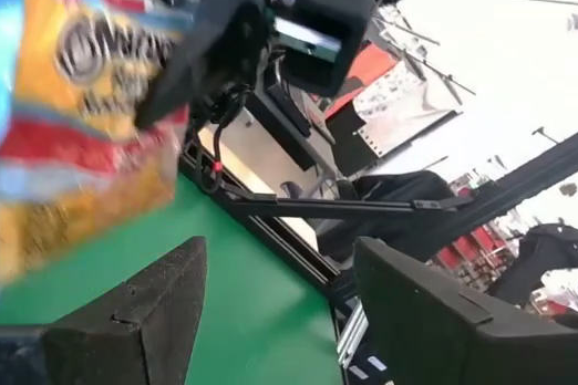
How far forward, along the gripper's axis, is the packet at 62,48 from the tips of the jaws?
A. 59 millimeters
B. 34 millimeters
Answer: B
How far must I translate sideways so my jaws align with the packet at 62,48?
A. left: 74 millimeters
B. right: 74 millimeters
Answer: A
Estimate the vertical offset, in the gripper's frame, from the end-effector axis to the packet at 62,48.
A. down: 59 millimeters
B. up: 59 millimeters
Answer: B
